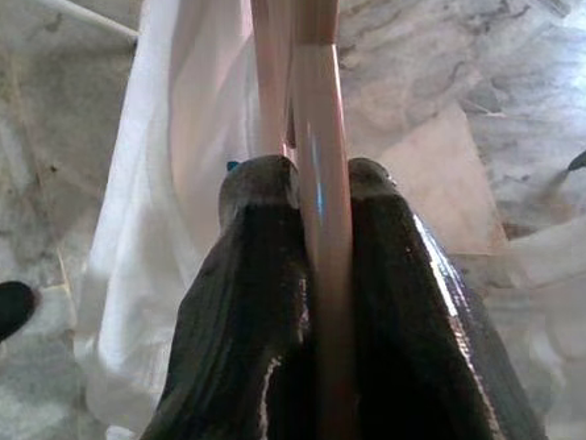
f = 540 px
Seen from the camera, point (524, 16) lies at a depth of 1.256m.
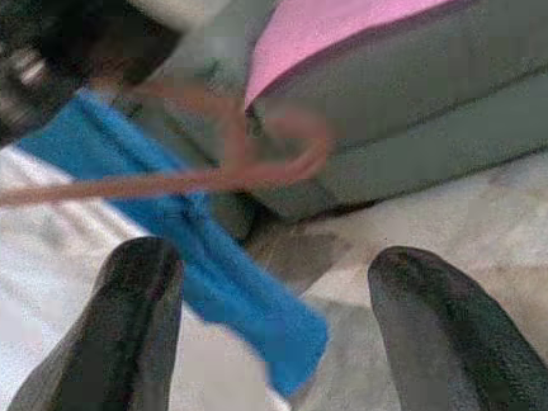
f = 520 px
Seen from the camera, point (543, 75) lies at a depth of 0.908m.
